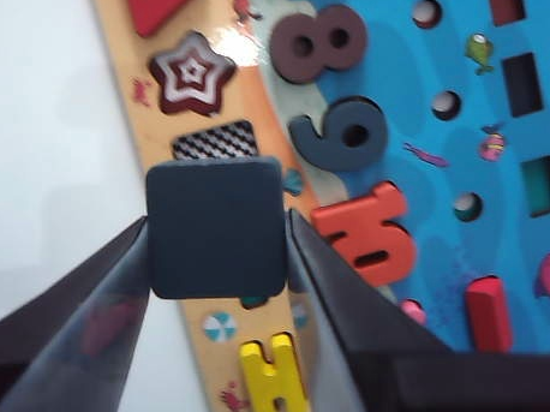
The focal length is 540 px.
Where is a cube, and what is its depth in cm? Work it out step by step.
Location: (216, 227)
Edges: (215, 160), (219, 297)
Size in the image = √((219 - 215)² + (297 - 160)²) = 137 px
True size ≈ 3.1 cm
Depth = focal length · true size / size in the image = 540 · 3.1 / 137 = 12.2 cm
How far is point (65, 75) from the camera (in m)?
0.207
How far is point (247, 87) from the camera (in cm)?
21.2
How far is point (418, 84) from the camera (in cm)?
21.6
